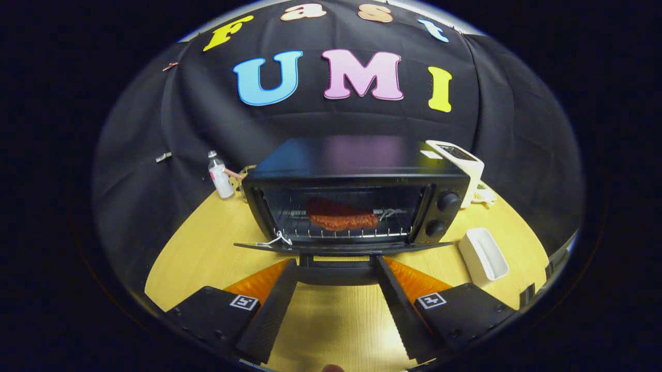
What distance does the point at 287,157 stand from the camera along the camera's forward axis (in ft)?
0.919

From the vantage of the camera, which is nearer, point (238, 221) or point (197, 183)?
point (238, 221)

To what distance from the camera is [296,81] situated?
56.4 cm

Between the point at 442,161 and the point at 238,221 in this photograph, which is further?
the point at 238,221

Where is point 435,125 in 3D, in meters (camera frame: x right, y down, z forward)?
(0.540, -0.416, 0.733)

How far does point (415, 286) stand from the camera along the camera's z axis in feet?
0.284

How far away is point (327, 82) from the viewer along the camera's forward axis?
0.585 m

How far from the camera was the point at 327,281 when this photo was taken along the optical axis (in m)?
0.142

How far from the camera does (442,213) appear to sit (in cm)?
23.0

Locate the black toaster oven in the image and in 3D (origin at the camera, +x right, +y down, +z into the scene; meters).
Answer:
(357, 178), at (0.026, -0.020, 0.206)

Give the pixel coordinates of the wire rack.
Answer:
(336, 232)

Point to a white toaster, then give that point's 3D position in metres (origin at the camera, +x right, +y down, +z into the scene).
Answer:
[463,165], at (0.315, -0.078, 0.328)

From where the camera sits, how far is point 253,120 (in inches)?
24.97

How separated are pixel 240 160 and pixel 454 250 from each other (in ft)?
3.003

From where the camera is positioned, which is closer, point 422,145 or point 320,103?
point 422,145

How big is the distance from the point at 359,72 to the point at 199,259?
964 mm

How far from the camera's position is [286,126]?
26.73 inches

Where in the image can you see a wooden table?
(206, 243)

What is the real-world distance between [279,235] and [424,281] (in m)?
0.267

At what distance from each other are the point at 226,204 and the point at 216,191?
17.2 centimetres

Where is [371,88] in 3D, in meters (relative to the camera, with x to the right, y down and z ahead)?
(0.159, -0.540, 0.615)
